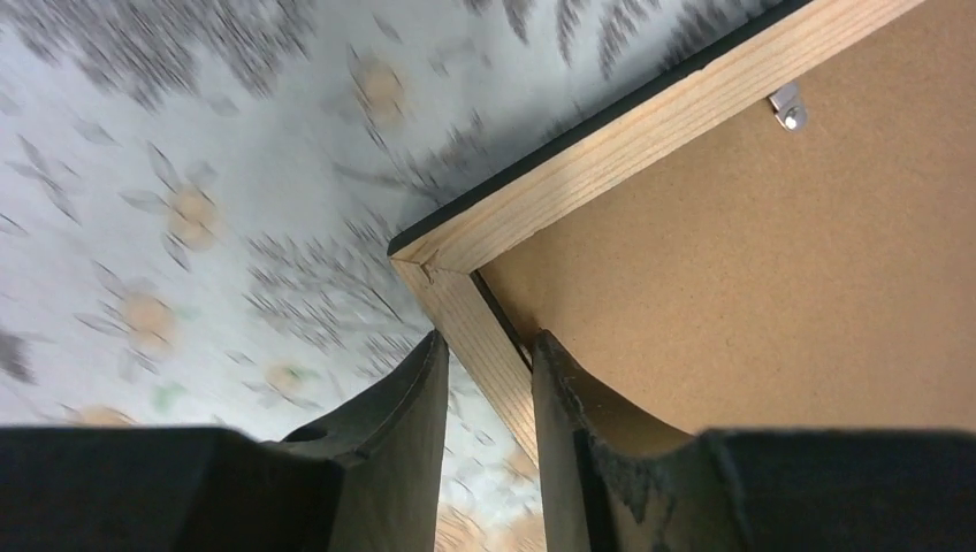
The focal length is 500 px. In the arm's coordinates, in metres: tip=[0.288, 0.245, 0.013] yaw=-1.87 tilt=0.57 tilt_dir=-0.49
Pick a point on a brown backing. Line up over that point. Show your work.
Brown backing: at (754, 286)
Going straight down, the gripper lands at: (490, 342)
Error right in the image: about 0.087 m
Error up in the image: about 0.012 m
Image right, in the arm's axes = (cos(yaw), sin(yaw)) = (cos(-1.87), sin(-1.87)) = (-0.295, -0.956)
Image up, in the arm's axes = (-sin(yaw), cos(yaw)) = (0.956, -0.295)
Move = error right * image right + error up * image up = 0.087 * (-0.295, -0.956) + 0.012 * (0.956, -0.295) = (-0.014, -0.087) m
Goal = tip + move = (0.288, 0.245) + (-0.014, -0.087) = (0.274, 0.158) m
Length of the move = sqrt((-0.014)^2 + (-0.087)^2) = 0.088 m
Lined up already (within 0.02 m)? 0.088 >= 0.02, so no
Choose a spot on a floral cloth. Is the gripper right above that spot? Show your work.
Floral cloth: at (235, 135)
Going straight down, the gripper lands at: (490, 342)
Error right in the image: about -0.067 m
Error up in the image: about 0.061 m
Image right, in the arm's axes = (cos(yaw), sin(yaw)) = (cos(-1.87), sin(-1.87)) = (-0.295, -0.956)
Image up, in the arm's axes = (-sin(yaw), cos(yaw)) = (0.956, -0.295)
Move = error right * image right + error up * image up = -0.067 * (-0.295, -0.956) + 0.061 * (0.956, -0.295) = (0.078, 0.046) m
Goal = tip + move = (0.288, 0.245) + (0.078, 0.046) = (0.366, 0.291) m
Length of the move = sqrt(0.078^2 + 0.046^2) = 0.091 m
Lined up (within 0.02 m)? 0.091 >= 0.02, so no
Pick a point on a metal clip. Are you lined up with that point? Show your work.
Metal clip: at (784, 98)
Going straight down, the gripper lands at: (490, 342)
Error right in the image: about 0.084 m
Error up in the image: about 0.070 m
Image right, in the arm's axes = (cos(yaw), sin(yaw)) = (cos(-1.87), sin(-1.87)) = (-0.295, -0.956)
Image up, in the arm's axes = (-sin(yaw), cos(yaw)) = (0.956, -0.295)
Move = error right * image right + error up * image up = 0.084 * (-0.295, -0.956) + 0.070 * (0.956, -0.295) = (0.042, -0.101) m
Goal = tip + move = (0.288, 0.245) + (0.042, -0.101) = (0.330, 0.144) m
Length of the move = sqrt(0.042^2 + (-0.101)^2) = 0.109 m
Lined up (within 0.02 m)? 0.109 >= 0.02, so no
